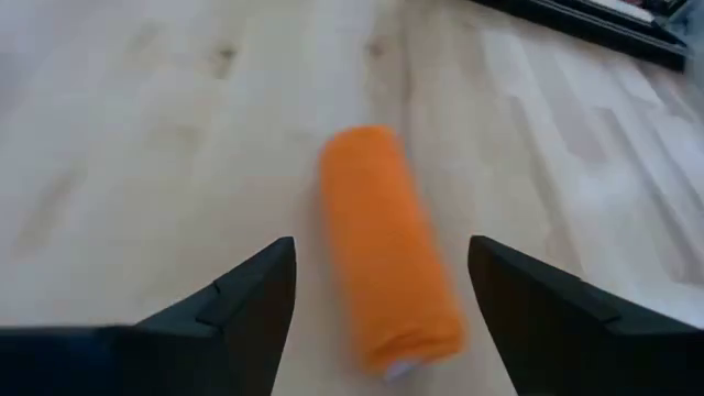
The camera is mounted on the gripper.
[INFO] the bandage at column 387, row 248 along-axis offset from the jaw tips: 3 centimetres
